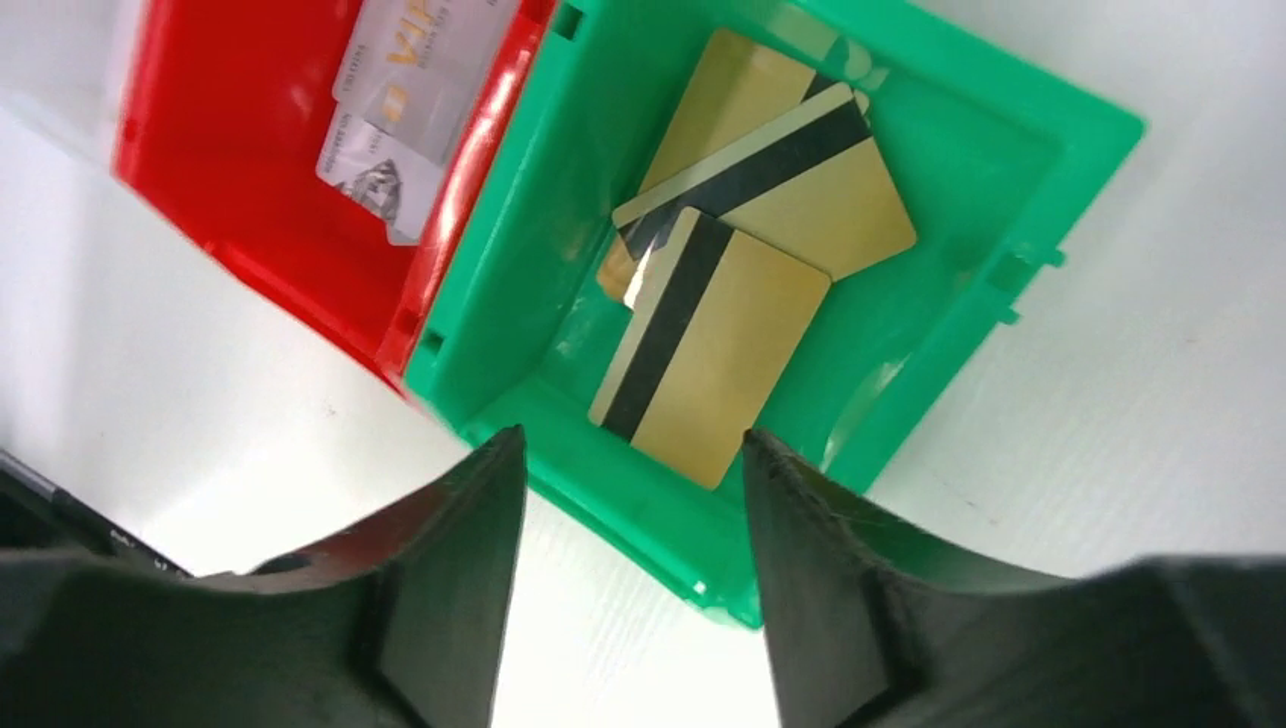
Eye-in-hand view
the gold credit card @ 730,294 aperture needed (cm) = 5.5
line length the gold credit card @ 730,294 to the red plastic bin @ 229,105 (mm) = 180
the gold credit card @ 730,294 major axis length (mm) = 86
